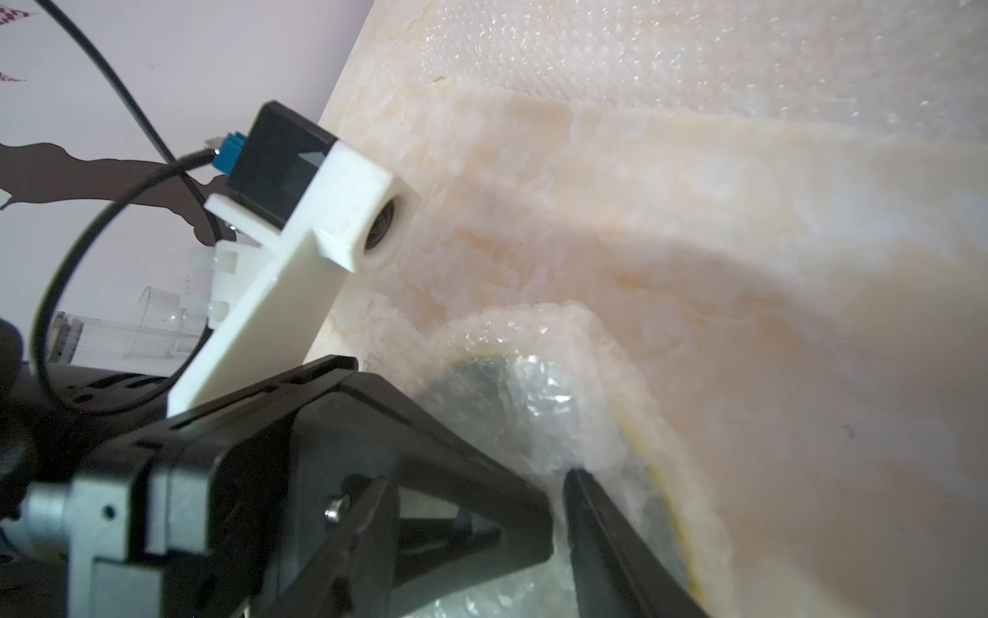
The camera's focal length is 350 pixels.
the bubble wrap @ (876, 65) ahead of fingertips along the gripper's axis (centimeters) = 8.4
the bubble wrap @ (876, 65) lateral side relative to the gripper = right
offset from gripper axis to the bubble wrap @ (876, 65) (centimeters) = 13.9 right, 10.3 up
